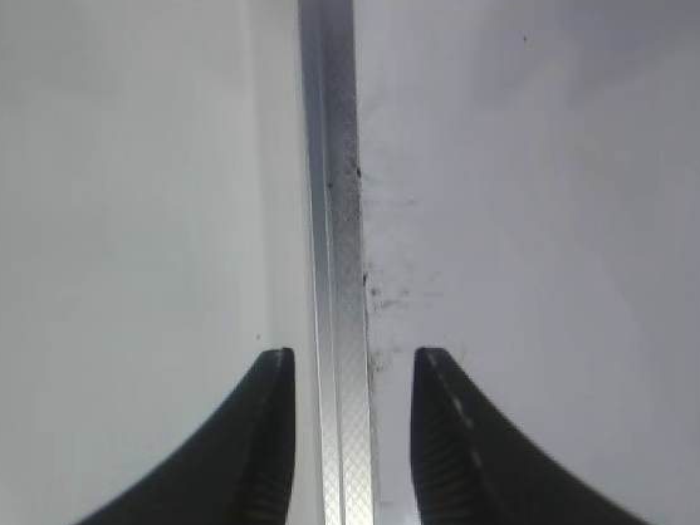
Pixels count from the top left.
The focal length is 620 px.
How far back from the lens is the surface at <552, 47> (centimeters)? The depth is 19.0 centimeters.
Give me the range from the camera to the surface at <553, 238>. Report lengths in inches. I'd estimate 7.9 inches.
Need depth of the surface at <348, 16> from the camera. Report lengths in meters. It's 0.185 meters away.
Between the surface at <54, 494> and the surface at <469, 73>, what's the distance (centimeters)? It's about 19.4 centimeters.
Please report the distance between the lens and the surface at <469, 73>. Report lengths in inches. Approximately 7.5 inches.
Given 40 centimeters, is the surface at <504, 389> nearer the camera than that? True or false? true
